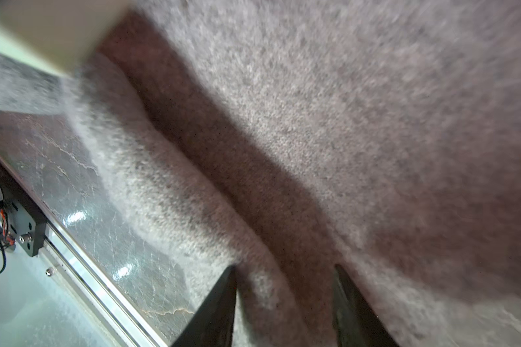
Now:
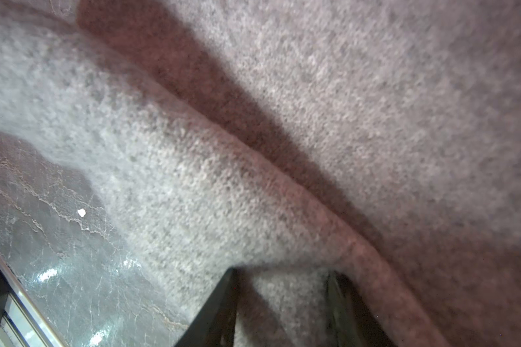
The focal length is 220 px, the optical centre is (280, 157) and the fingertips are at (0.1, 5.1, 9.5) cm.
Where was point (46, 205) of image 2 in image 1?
[67, 155]
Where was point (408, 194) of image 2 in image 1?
[311, 172]
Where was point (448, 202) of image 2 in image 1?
[334, 180]
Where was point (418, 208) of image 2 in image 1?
[316, 182]
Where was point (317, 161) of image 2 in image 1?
[254, 145]
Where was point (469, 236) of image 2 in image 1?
[345, 204]
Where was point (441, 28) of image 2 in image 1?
[333, 55]
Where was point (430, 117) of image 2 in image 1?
[327, 120]
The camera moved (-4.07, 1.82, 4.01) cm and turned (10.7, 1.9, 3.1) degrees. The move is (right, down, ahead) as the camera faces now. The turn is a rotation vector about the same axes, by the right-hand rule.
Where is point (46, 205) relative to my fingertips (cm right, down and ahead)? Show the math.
In image 1: (67, 155)
Lens distortion: small
With the camera's turn undone = (67, 155) rotated by (-10.7, -1.9, -3.1) degrees = (49, 210)
Disparity in y = 210 - 205 = 5 px, too small to triangulate
Depth ≈ 19.3 cm
Right of the camera ≈ -20.5 cm
Down from the camera ≈ 4.0 cm
From the fingertips = (right, down, depth) - fingertips = (-20.5, 4.0, 19.3) - (0.1, 5.1, 9.5) = (-20.6, -1.1, 9.8) cm
Between the fingers? no
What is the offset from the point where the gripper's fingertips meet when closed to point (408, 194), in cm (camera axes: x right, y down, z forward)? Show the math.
In image 1: (311, 172)
Lens distortion: small
With the camera's turn undone = (311, 172) rotated by (-10.7, -1.9, -3.1) degrees = (306, 213)
Disparity in x = 306 - 408 = -102 px
Pixels from centre = 306 - 280 = 26 px
Depth = (focal length * move right - pixels from centre * move ahead) / disparity = (220 * (-4.07) - 26 * 4.01) / (-102) = (-895.4 - 104.26) / (-102) = -999.66 / (-102) = 9.8 cm
Right of the camera = (x - centre x) * depth / focal length = (408 - 280) * 9.8 / 220 = 5.7 cm
Down from the camera = (y - centre y) * depth / focal length = (194 - 157) * 9.8 / 220 = 1.6 cm
From the fingertips = (right, down, depth) - fingertips = (5.7, 1.6, 9.8) - (0.1, 5.1, 9.5) = (5.6, -3.5, 0.3) cm
Between the fingers? no
